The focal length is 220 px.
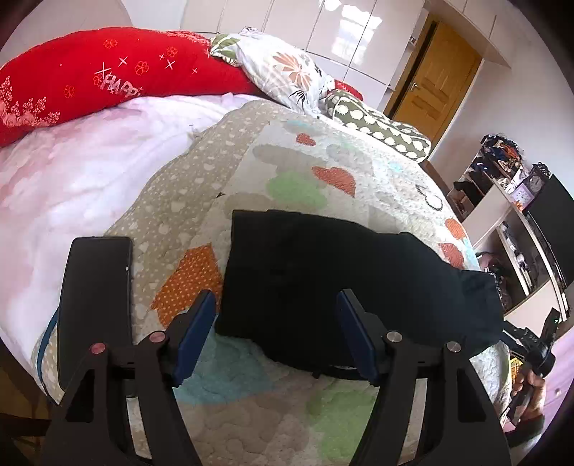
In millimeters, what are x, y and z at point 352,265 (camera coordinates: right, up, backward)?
(80, -32, -222)

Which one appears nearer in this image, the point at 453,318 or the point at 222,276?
the point at 222,276

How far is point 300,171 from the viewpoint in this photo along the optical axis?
370 millimetres

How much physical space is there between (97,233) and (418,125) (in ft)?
10.624

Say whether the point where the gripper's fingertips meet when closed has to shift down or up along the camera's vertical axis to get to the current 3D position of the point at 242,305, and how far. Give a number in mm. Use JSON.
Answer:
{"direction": "down", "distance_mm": 22}

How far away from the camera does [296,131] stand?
46.9cm

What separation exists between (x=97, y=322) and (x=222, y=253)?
14.4 centimetres

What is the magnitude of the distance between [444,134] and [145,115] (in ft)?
11.277

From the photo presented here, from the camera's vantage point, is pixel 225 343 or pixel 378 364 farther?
pixel 225 343

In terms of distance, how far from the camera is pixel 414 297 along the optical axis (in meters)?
0.227

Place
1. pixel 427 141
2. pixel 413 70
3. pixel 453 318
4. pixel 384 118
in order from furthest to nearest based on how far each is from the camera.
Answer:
pixel 413 70 → pixel 384 118 → pixel 427 141 → pixel 453 318

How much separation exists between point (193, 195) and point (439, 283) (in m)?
0.367

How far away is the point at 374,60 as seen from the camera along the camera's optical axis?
4.653 feet

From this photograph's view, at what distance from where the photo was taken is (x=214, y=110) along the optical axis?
43.5 cm

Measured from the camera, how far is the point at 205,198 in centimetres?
26.4

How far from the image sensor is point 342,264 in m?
0.219

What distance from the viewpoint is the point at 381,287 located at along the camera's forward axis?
22.0cm

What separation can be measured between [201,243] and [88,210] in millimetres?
162

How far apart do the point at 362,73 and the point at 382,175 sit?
1.818m

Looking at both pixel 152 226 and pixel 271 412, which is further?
pixel 152 226

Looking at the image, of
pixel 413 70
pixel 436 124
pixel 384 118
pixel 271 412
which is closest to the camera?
pixel 271 412

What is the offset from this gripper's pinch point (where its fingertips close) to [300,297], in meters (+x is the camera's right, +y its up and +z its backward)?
(0.022, -0.019, -0.055)

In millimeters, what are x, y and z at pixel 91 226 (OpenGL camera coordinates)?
(-215, 10, -191)

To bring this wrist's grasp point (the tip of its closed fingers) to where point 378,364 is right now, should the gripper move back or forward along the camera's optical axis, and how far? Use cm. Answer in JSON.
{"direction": "back", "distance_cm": 6.9}

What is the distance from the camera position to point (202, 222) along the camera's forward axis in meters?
0.240

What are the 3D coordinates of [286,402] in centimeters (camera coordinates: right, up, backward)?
(0.8, -13.5, -14.0)

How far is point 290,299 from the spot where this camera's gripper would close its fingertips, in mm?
56
